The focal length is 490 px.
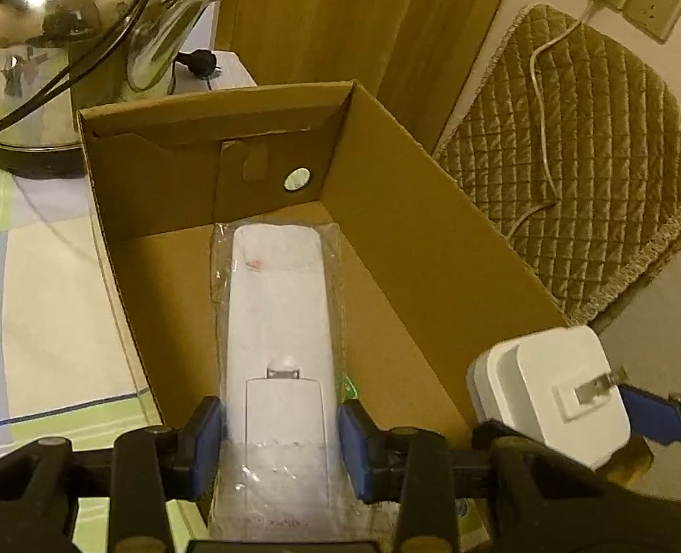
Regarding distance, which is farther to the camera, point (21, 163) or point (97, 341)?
point (21, 163)

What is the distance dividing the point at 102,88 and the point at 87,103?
0.059ft

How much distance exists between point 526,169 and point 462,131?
149 millimetres

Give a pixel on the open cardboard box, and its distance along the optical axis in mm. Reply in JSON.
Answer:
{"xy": [425, 240], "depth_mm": 343}

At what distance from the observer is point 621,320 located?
0.70m

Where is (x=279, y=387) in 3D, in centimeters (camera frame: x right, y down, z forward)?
(-1.9, 3.5, 15.1)

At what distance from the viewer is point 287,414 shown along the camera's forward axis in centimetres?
14.6

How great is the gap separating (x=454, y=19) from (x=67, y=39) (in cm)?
65.5

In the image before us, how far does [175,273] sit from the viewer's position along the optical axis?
1.182ft

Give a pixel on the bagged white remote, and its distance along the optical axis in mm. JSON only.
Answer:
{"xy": [277, 332], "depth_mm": 168}

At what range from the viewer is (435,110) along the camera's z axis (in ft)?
3.01

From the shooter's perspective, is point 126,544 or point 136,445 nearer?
point 126,544

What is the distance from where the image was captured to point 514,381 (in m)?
0.17

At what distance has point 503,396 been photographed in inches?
6.80

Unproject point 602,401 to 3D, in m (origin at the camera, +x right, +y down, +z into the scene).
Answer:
(0.107, 0.049, 0.172)

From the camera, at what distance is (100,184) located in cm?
30.9

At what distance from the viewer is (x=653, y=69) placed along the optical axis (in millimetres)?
527

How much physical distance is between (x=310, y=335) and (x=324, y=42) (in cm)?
63.4

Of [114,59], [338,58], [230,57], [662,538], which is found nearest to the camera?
[662,538]
